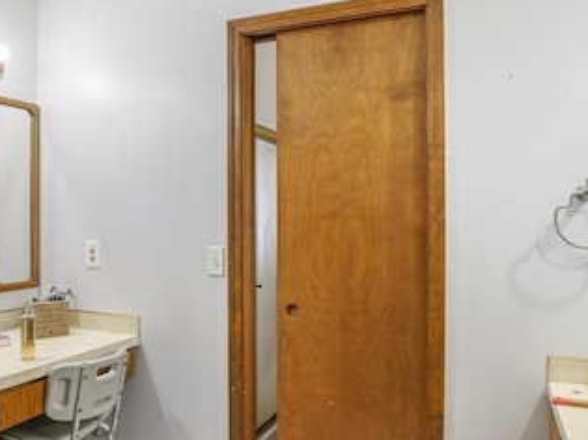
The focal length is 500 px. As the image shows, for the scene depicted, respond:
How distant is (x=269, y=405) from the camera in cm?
302

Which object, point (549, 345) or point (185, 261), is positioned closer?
point (549, 345)

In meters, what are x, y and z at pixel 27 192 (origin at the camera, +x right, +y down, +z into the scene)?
(-1.33, -0.13, 2.47)

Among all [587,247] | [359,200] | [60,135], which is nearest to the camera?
[587,247]

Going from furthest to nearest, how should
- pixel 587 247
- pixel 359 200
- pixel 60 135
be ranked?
pixel 60 135 → pixel 359 200 → pixel 587 247

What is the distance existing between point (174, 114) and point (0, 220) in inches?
38.8

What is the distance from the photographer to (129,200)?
2337mm

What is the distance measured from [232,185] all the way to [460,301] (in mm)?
1009

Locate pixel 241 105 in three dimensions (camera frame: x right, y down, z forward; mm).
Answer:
(-224, -476, 2132)

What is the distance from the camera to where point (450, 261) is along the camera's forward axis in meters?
1.84

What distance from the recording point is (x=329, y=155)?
6.69 ft

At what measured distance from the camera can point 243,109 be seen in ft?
7.03

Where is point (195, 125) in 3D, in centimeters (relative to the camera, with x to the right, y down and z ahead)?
(-44, -41, 221)

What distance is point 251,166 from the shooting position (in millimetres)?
2172

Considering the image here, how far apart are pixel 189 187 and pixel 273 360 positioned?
130 cm

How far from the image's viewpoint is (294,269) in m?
2.09

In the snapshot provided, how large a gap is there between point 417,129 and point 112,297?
1574 millimetres

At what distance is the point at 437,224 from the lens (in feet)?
6.02

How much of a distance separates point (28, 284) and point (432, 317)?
193cm

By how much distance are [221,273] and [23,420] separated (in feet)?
3.01

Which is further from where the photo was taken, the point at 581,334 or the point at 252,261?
the point at 252,261

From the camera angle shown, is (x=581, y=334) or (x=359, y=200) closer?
(x=581, y=334)

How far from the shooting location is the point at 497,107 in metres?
1.81
